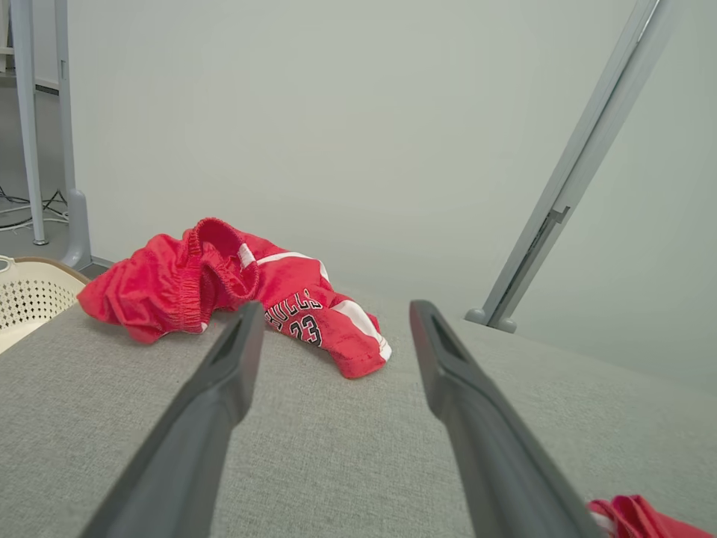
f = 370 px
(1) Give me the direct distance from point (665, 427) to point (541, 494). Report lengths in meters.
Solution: 0.467 m
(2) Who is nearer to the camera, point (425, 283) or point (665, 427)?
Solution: Point (665, 427)
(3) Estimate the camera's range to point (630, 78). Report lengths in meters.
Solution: 0.625 m
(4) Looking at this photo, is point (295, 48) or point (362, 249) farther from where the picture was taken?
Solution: Point (362, 249)
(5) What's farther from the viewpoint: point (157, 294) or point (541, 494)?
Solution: Point (157, 294)
